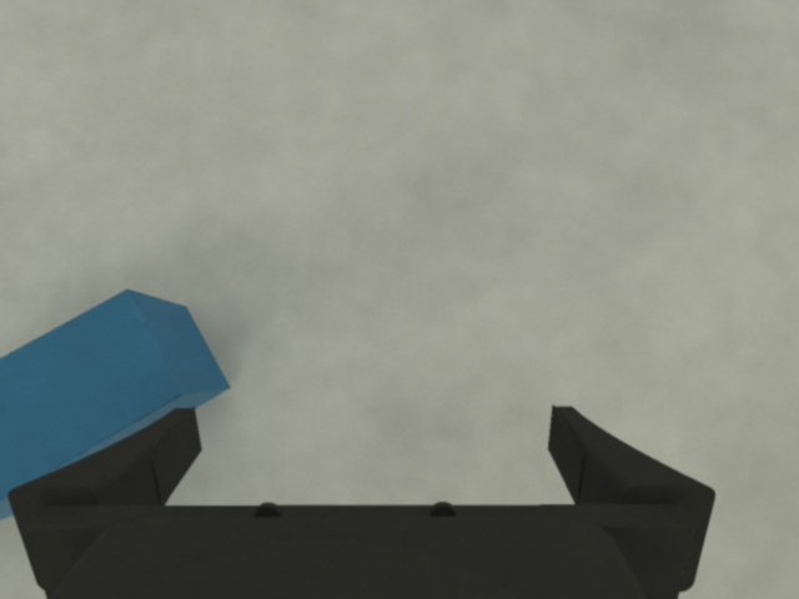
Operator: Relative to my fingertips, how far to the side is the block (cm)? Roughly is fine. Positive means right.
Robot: -9
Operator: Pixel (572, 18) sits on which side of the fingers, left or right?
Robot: right
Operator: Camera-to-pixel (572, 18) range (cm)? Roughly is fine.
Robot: 22
